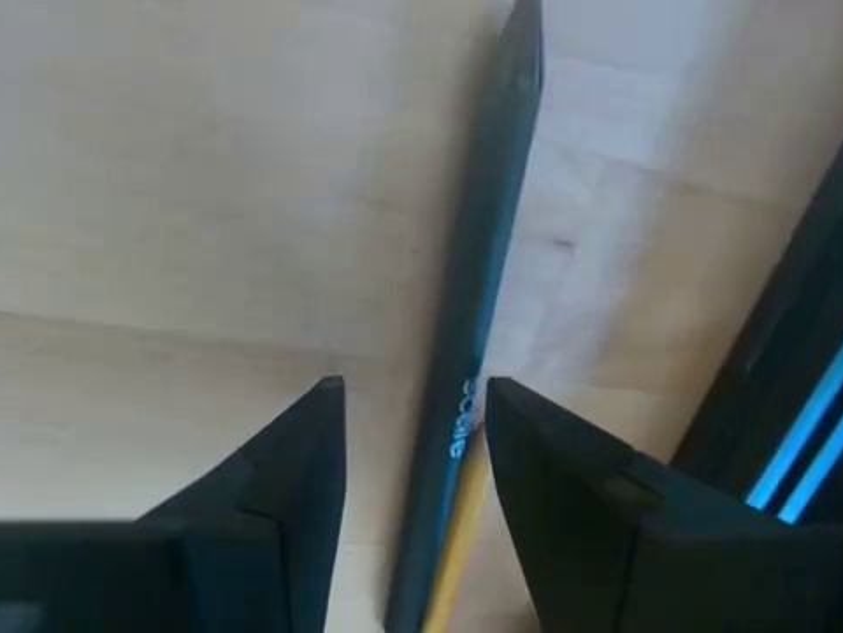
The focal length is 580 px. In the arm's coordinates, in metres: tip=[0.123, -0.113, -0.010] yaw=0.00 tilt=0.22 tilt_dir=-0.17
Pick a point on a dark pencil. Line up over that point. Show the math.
Dark pencil: at (476, 317)
Where the gripper would land: (398, 394)
Offset right in the image: about 0.014 m
Offset up in the image: about 0.017 m
Image right, in the arm's axes = (cos(yaw), sin(yaw)) = (cos(0.00), sin(0.00)) = (1.000, 0.000)
Image up, in the arm's axes = (-sin(yaw), cos(yaw)) = (0.000, 1.000)
Move = offset right * image right + offset up * image up = 0.014 * (1.000, 0.000) + 0.017 * (0.000, 1.000) = (0.014, 0.017) m
Goal = tip + move = (0.123, -0.113) + (0.014, 0.017) = (0.137, -0.096) m
Distance to move = sqrt(0.014^2 + 0.017^2) = 0.022 m
Lined up to begin with (within 0.02 m)? 0.022 >= 0.02, so no
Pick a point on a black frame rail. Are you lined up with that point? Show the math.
Black frame rail: at (833, 317)
Where the gripper would land: (398, 394)
Offset right in the image: about 0.089 m
Offset up in the image: about 0.015 m
Image right, in the arm's axes = (cos(yaw), sin(yaw)) = (cos(0.00), sin(0.00)) = (1.000, 0.000)
Image up, in the arm's axes = (-sin(yaw), cos(yaw)) = (0.000, 1.000)
Move = offset right * image right + offset up * image up = 0.089 * (1.000, 0.000) + 0.015 * (0.000, 1.000) = (0.089, 0.015) m
Goal = tip + move = (0.123, -0.113) + (0.089, 0.015) = (0.212, -0.098) m
Distance to move = sqrt(0.089^2 + 0.015^2) = 0.090 m
Lined up (within 0.02 m)? 0.090 >= 0.02, so no
